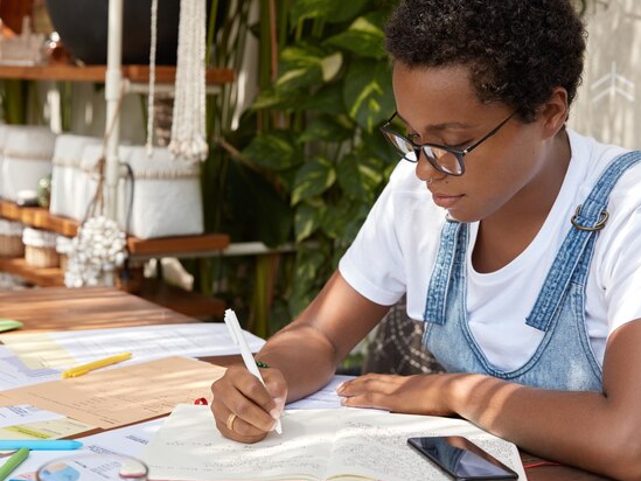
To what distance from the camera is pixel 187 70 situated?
2.53m

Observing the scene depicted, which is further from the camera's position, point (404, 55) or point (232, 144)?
point (232, 144)

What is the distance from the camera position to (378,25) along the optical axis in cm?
259

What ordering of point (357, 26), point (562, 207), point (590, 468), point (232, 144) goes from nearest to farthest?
point (590, 468)
point (562, 207)
point (357, 26)
point (232, 144)

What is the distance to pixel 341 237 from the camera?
111 inches

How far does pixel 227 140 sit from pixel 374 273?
61.2 inches

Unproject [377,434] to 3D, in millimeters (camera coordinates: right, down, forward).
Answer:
(65, 221, 1170)

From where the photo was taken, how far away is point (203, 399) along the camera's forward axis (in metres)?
1.29

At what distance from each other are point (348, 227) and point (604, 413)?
162 cm

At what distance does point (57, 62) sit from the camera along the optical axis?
10.4ft

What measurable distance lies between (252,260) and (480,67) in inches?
77.8

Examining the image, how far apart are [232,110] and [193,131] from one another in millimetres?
728

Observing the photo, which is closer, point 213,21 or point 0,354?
point 0,354

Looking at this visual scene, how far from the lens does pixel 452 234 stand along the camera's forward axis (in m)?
1.52

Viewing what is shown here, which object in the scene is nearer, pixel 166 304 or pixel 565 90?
pixel 565 90

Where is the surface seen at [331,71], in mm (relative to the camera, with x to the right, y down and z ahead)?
(28, -451, 2751)

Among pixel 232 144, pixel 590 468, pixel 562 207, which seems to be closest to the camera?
pixel 590 468

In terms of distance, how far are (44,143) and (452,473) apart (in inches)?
93.8

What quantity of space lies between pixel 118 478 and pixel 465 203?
0.65 meters

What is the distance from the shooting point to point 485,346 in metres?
1.46

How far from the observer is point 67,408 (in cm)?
125

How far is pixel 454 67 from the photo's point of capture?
1262 millimetres

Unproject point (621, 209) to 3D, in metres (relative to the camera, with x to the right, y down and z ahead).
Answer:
(0.39, -0.04, 1.33)
